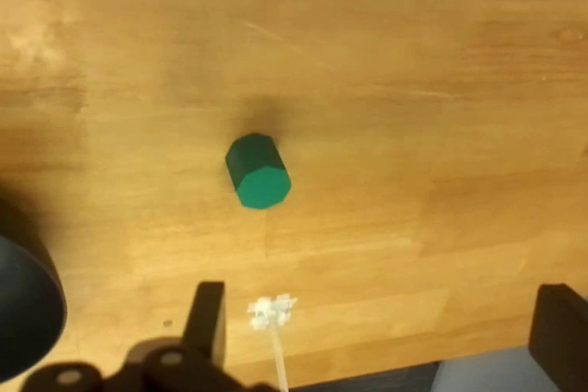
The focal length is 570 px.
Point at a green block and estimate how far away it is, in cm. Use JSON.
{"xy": [261, 180], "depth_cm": 38.2}
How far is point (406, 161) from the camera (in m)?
0.466
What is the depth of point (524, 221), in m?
0.566
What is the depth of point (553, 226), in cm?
58.5
